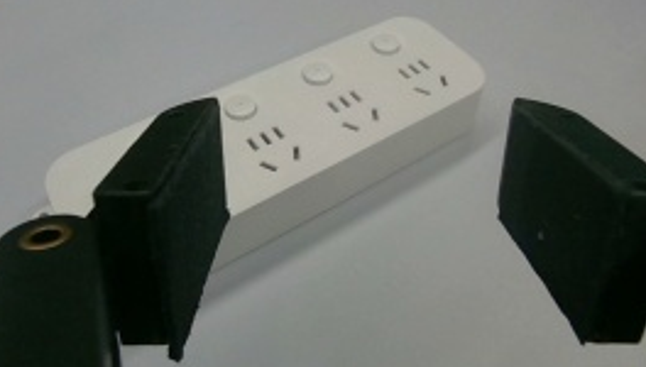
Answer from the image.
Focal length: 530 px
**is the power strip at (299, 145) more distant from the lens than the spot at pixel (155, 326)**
yes

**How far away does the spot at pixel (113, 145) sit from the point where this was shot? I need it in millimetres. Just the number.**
228

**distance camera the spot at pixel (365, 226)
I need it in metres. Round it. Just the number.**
0.24

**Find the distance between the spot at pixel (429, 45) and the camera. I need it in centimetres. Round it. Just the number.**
27

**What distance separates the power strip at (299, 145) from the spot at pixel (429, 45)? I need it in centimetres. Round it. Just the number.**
10

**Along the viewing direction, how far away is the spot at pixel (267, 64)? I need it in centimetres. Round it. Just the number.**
31

